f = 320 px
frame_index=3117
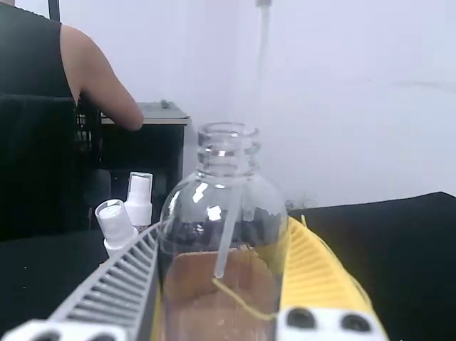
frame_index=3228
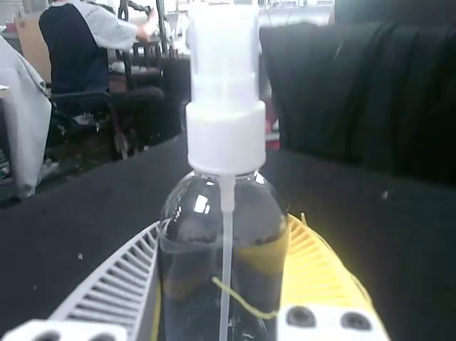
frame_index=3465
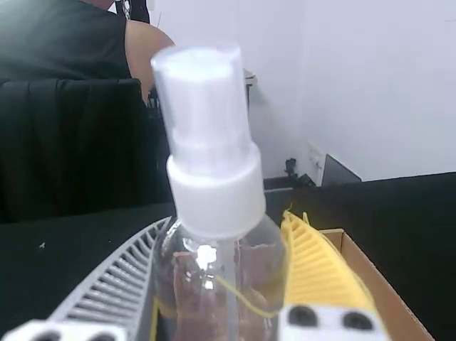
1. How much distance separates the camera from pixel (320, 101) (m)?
1.449
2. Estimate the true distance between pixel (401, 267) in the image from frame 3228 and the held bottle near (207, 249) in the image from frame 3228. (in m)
0.234
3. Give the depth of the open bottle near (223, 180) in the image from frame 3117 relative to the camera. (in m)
0.098
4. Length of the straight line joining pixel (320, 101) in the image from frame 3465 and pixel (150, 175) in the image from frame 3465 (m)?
1.058
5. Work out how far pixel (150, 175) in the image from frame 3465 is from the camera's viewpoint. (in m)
0.626
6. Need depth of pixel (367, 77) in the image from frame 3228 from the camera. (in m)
0.445
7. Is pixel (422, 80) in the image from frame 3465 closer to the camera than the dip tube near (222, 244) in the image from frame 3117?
No
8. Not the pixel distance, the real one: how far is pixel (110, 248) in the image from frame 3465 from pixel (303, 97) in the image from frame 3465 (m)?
1.446
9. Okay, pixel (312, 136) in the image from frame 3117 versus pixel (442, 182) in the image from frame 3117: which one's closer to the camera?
pixel (442, 182) in the image from frame 3117
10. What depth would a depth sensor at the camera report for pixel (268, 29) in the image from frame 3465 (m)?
1.592
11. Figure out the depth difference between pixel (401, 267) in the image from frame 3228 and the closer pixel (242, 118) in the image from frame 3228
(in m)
0.179
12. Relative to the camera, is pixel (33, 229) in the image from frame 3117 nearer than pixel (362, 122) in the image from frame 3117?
Yes
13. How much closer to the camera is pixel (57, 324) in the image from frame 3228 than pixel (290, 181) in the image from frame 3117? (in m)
1.167
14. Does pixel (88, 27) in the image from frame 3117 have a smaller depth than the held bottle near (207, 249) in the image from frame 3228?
No
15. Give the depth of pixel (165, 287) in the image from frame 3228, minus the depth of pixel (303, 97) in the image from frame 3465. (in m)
-1.526
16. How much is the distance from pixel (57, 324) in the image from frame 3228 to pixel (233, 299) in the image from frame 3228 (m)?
0.047
